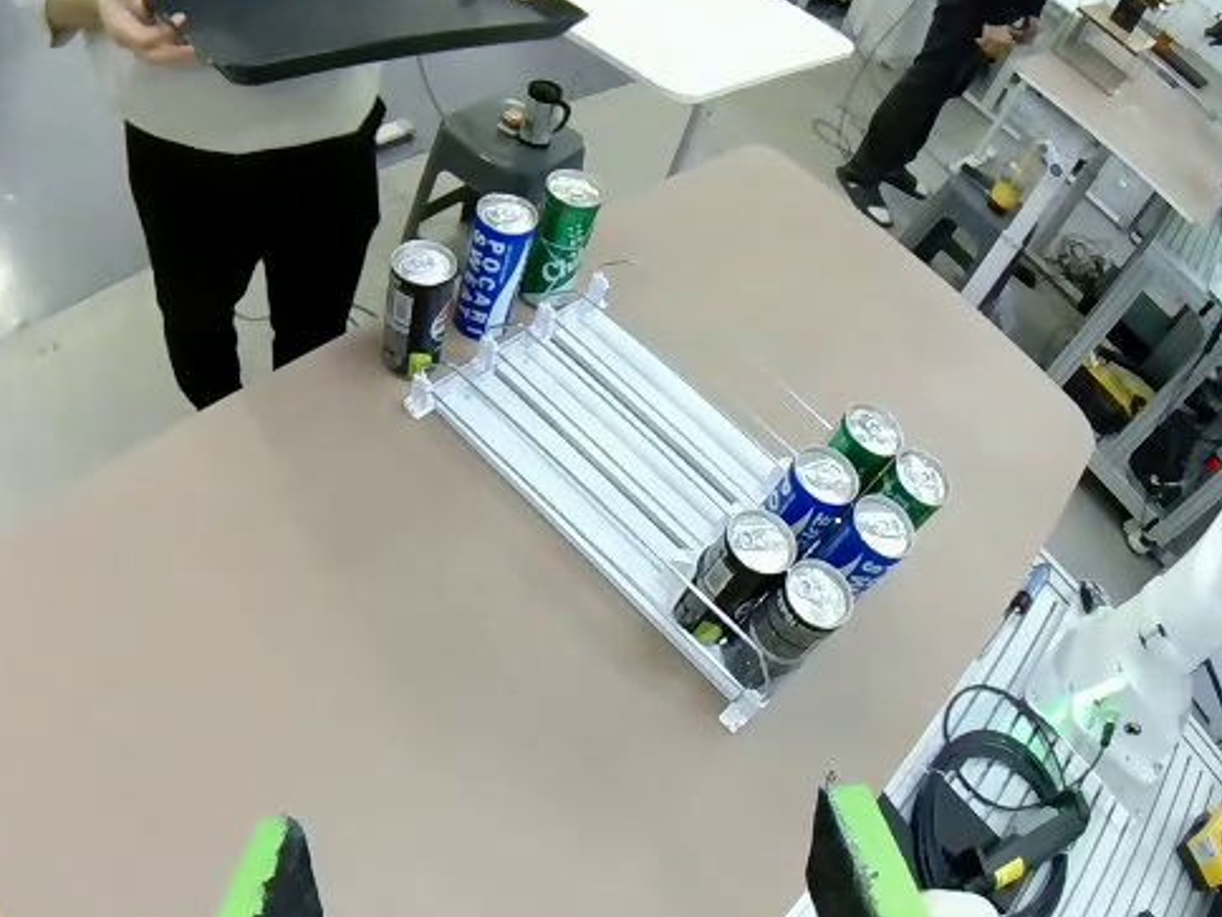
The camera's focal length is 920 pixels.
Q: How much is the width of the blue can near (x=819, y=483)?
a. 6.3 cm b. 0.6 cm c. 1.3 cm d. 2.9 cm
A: a. 6.3 cm
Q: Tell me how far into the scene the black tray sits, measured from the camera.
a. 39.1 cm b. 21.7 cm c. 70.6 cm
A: c. 70.6 cm
